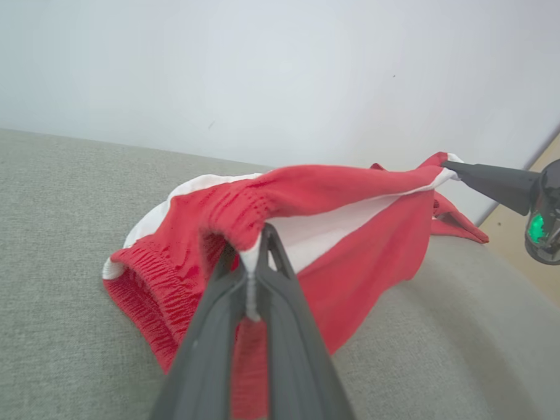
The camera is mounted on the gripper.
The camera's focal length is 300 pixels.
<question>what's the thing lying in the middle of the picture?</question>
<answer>a red and white garment</answer>
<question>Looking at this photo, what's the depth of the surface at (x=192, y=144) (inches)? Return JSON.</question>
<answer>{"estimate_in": 23.1}</answer>
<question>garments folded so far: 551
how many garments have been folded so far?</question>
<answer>551 garments</answer>
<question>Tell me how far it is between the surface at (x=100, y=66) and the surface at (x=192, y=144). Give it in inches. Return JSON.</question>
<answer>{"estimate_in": 8.0}</answer>
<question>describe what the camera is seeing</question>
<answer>A crumpled red and white garment lies on a grey surface against a pale wall, with a dark gripper in front and another dark gripper at the right holding part of the fabric.</answer>
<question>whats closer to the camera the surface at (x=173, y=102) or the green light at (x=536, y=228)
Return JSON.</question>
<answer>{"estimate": "green light at (x=536, y=228)"}</answer>
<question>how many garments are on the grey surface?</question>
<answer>one</answer>
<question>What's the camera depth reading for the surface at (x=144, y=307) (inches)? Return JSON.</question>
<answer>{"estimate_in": 7.0}</answer>
